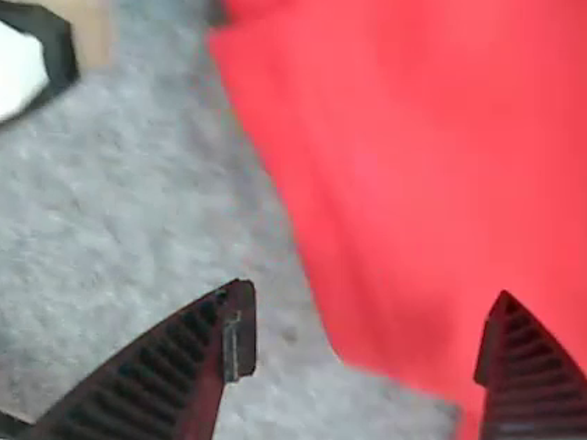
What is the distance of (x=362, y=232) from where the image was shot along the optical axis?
163 mm

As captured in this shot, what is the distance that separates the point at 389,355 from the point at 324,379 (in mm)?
23

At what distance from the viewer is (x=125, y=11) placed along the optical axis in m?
0.136

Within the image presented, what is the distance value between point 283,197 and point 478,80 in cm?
5.5

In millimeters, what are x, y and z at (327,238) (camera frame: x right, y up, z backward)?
(9, -5, -165)

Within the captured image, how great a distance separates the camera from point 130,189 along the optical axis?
0.165m

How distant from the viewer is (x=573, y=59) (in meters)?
0.131

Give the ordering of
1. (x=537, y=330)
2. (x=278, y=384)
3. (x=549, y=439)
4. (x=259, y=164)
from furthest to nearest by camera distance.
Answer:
(x=278, y=384), (x=259, y=164), (x=537, y=330), (x=549, y=439)

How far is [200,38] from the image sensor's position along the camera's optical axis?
5.44 inches

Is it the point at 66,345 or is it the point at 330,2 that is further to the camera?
the point at 66,345

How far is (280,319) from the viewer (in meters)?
0.185

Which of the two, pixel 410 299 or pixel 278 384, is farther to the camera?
pixel 278 384

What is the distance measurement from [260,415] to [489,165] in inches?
4.59

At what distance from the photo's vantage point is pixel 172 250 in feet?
0.574

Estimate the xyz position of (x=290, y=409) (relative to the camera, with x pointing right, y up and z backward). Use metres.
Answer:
(-0.001, -0.062, -0.209)

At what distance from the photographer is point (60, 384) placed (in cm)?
21.6

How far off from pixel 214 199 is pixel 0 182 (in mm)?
57

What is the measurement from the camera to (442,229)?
0.159m

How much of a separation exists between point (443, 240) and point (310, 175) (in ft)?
0.126

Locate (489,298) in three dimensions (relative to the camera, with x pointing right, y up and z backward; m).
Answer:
(0.053, -0.021, -0.170)

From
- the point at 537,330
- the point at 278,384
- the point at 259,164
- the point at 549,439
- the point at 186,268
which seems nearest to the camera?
the point at 549,439

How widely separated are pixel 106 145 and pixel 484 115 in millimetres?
91

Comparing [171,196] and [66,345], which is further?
[66,345]
